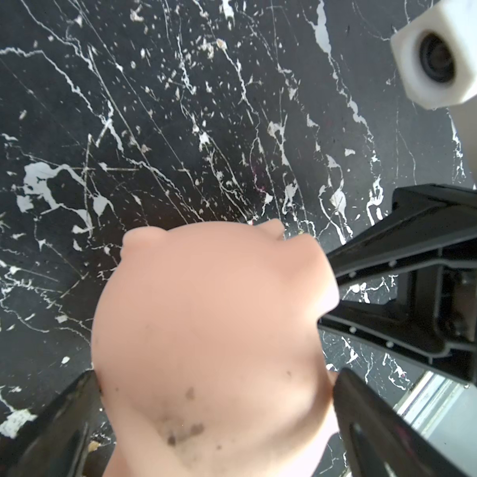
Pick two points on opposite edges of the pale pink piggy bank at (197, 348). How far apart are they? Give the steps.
Real span ~ 8.1 cm
Endpoints: (91, 348), (321, 348)
Apparent span = 321 - 91 = 230 px
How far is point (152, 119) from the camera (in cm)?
14.2
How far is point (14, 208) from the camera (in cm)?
12.6
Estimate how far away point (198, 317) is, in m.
0.084
